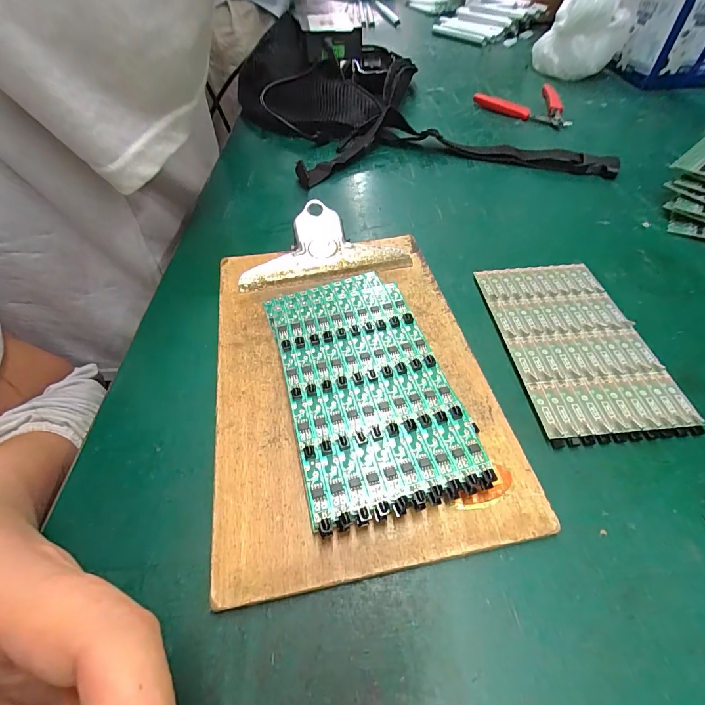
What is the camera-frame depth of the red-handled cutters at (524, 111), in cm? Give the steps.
Edge pixels: (472, 99), (572, 122)
Physical size parallel to the image plane ≈ 12.8 cm
Apparent size = √((572 − 472)² + (122 − 99)²) = 103 px
Focal length ≈ 360 px
Depth = focal length × physical size ÷ apparent size = 360 × 12.8 ÷ 103 = 44.7 cm
